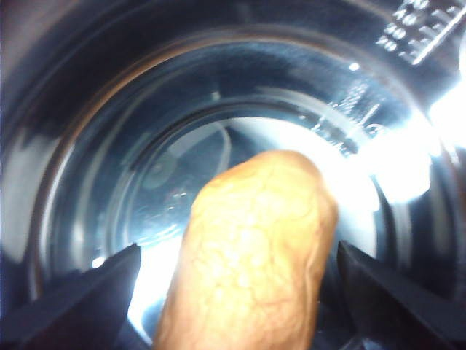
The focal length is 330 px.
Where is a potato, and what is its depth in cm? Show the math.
Position in the image: (251, 255)
Edges: (182, 241), (323, 272)
Size in the image = √((323 − 182)² + (272 − 241)²) = 144 px
Physical size ≈ 4.2 cm
Depth = focal length × physical size ÷ size in the image = 330 × 4.2 ÷ 144 = 9.6 cm
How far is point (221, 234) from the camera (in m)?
0.09
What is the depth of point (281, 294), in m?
0.09
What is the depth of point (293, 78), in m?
0.15
